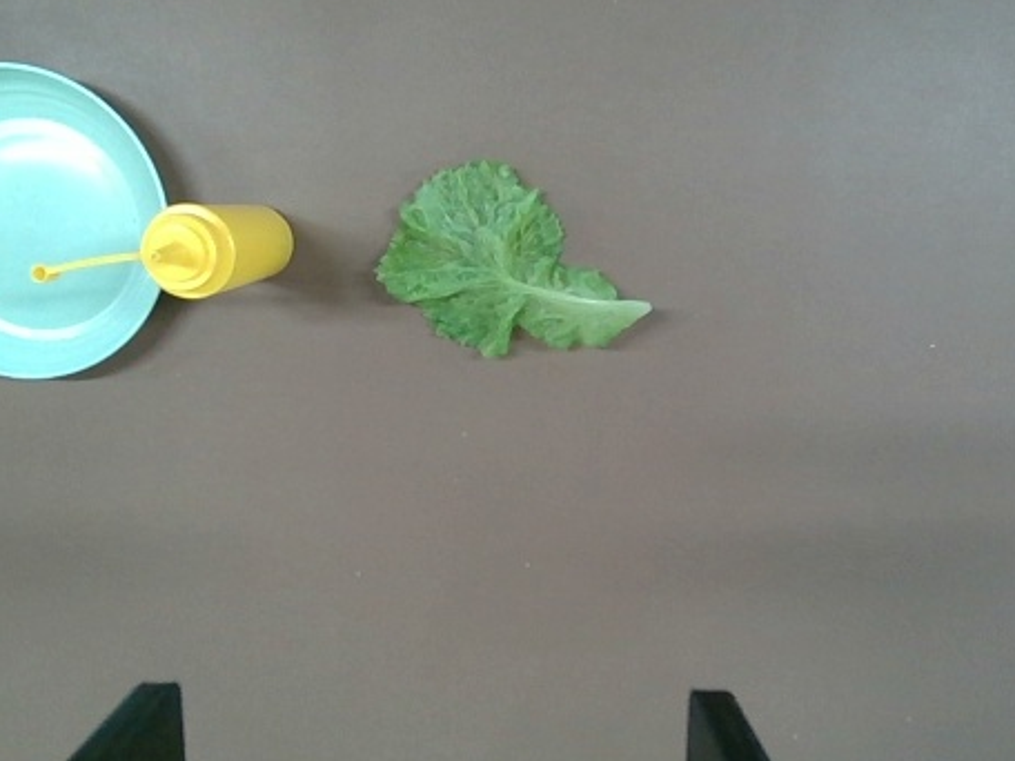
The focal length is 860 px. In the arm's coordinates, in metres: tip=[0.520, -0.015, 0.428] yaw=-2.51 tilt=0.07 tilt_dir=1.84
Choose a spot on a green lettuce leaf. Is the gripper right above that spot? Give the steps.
Green lettuce leaf: pixel (477, 248)
Where the gripper would land: (492, 370)
Offset right in the picture: about -0.008 m
Offset up in the picture: about 0.083 m
Picture right, in the arm's axes = (cos(yaw), sin(yaw)) = (cos(-2.51), sin(-2.51)) = (-0.807, -0.590)
Picture up, in the arm's axes = (-sin(yaw), cos(yaw)) = (0.590, -0.807)
Move = offset right * picture right + offset up * picture up = -0.008 * (-0.807, -0.590) + 0.083 * (0.590, -0.807) = (0.055, -0.062) m
New position = tip + move = (0.520, -0.015) + (0.055, -0.062) = (0.575, -0.077) m
Length of the move = sqrt(0.055^2 + (-0.062)^2) = 0.083 m
Lined up (within 0.02 m)? 0.083 >= 0.02, so no
